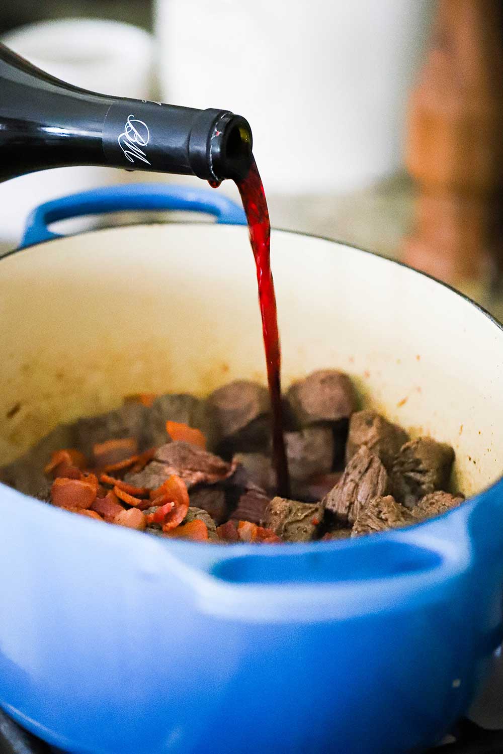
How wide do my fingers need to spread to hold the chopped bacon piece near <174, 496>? About 1.7 cm.
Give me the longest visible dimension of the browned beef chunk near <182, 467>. About 5.6 cm.
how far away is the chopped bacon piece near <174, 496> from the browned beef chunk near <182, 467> About 3.0 cm.
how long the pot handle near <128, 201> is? About 10.9 cm.
